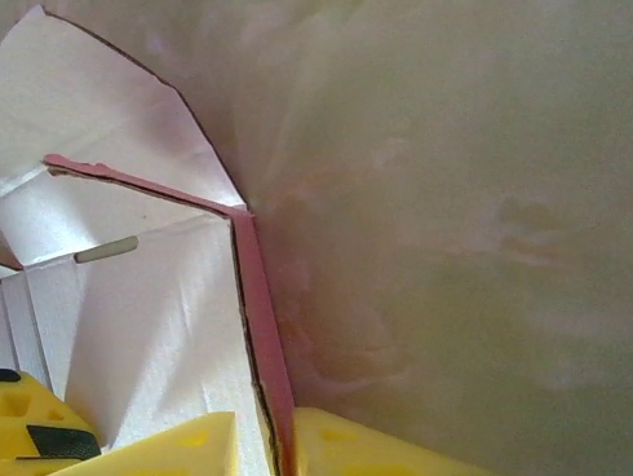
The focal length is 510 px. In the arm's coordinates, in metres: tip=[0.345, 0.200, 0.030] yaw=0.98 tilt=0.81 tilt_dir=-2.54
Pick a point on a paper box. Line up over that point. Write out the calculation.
Paper box: at (134, 303)
Going straight down, the gripper lands at: (319, 401)
Gap right in the picture ≈ -0.063 m
Gap up in the picture ≈ 0.010 m
Picture right, in the arm's axes = (cos(yaw), sin(yaw)) = (cos(0.98), sin(0.98)) = (0.557, 0.830)
Picture up, in the arm's axes = (-sin(yaw), cos(yaw)) = (-0.830, 0.557)
Move = gap right × picture right + gap up × picture up = -0.063 × (0.557, 0.830) + 0.010 × (-0.830, 0.557) = (-0.043, -0.047) m
New position = tip + move = (0.345, 0.200) + (-0.043, -0.047) = (0.302, 0.153) m
Distance to move = √((-0.043)² + (-0.047)²) = 0.064 m
Lined up already (within 0.02 m)? 0.064 ≥ 0.02, so no
